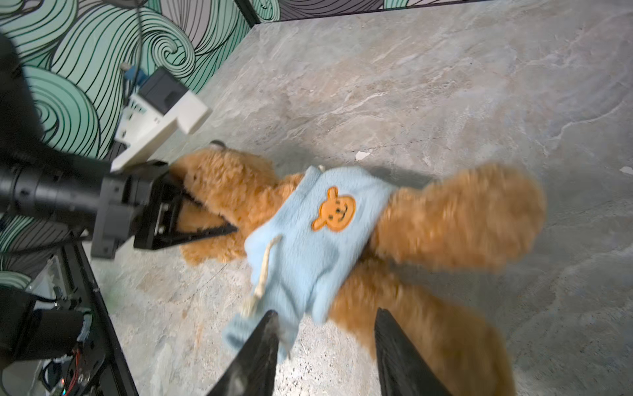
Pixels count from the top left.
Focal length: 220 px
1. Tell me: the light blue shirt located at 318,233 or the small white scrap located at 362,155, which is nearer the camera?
The light blue shirt
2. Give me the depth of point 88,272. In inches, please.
Approx. 17.5 inches
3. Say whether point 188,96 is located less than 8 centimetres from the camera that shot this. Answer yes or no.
No
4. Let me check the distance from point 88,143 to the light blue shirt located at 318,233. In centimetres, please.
Approx. 67.6 centimetres
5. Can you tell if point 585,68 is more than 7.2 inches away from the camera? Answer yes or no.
Yes
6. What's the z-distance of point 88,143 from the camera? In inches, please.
Approx. 20.8 inches
